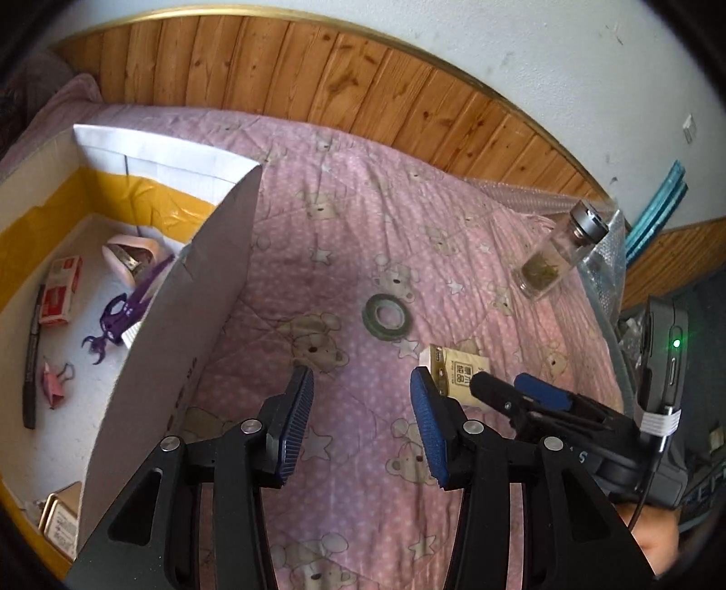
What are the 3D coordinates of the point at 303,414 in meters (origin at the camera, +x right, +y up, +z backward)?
(-0.020, -0.040, -0.093)

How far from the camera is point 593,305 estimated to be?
1.770 feet

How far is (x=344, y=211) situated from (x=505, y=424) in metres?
0.317

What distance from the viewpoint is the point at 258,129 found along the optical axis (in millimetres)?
402

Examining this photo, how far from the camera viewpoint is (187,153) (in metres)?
0.143

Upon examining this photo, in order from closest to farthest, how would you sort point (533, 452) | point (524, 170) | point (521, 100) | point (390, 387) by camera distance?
point (533, 452) → point (390, 387) → point (521, 100) → point (524, 170)

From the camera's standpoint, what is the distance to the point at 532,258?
40.2 centimetres

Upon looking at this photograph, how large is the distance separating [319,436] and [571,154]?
779 millimetres

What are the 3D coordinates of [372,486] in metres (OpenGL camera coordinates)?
(0.010, -0.140, -0.178)

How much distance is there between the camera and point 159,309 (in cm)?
8.8

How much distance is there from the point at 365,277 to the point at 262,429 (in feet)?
0.755

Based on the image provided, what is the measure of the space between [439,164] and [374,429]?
55.0cm

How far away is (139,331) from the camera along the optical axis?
7.5 cm

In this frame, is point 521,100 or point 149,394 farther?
point 521,100

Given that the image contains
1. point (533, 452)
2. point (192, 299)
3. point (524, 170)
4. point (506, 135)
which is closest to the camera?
point (533, 452)

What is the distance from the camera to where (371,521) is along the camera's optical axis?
161mm

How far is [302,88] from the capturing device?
40.4 centimetres

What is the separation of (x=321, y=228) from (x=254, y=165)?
164 millimetres

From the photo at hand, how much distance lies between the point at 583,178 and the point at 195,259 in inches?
33.17

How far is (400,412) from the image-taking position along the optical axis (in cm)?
22.3

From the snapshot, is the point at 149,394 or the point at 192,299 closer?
the point at 149,394

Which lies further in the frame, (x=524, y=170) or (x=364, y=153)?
(x=524, y=170)

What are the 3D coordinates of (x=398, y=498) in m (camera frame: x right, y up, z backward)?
(0.030, -0.154, -0.178)
